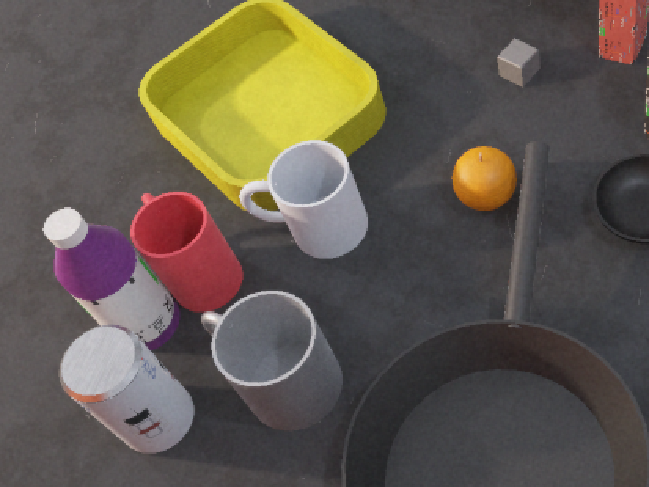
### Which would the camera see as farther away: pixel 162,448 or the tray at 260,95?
The tray at 260,95

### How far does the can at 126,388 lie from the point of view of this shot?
75.3 centimeters

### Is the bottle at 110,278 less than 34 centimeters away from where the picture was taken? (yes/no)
No

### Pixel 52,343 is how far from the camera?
93.6 centimeters

